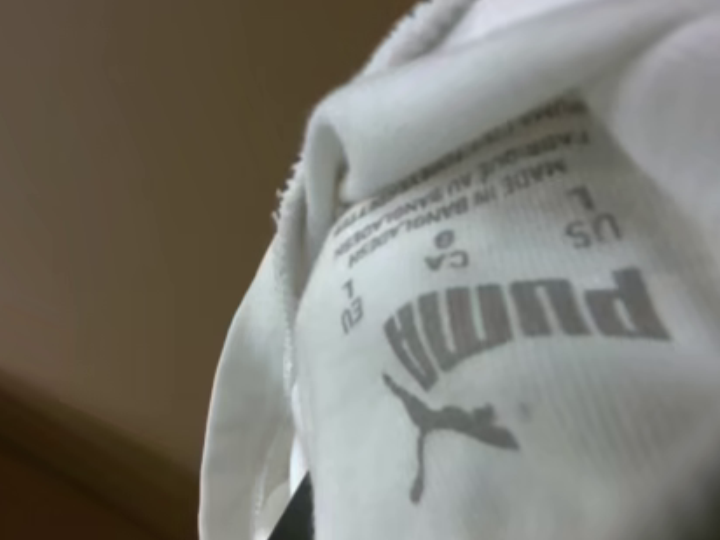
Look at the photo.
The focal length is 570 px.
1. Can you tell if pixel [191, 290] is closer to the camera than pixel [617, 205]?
No
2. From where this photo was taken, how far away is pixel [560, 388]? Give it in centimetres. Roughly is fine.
Seen from the camera, pixel [560, 388] lies at a depth of 7 centimetres.
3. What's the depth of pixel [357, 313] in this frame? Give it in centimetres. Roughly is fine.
Along the camera's viewing axis, pixel [357, 313] is 8 centimetres out.
